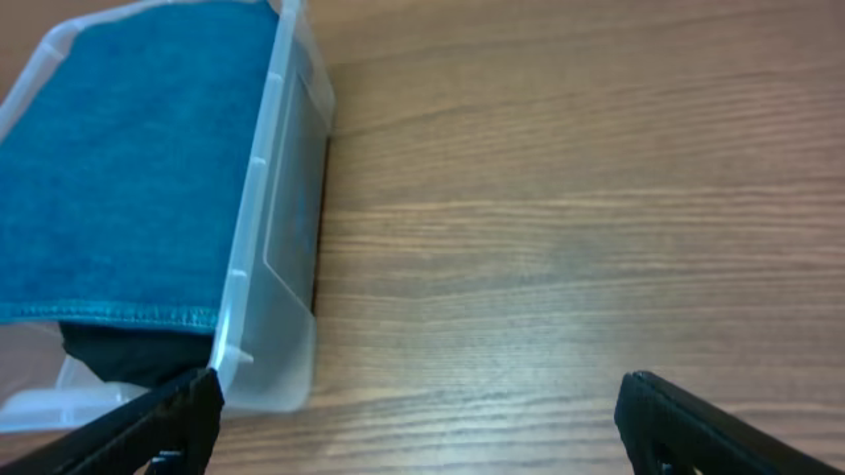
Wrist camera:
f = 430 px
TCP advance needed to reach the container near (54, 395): 5 inches
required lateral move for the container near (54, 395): Left
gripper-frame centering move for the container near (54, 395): Left by 10 inches, then down by 6 inches
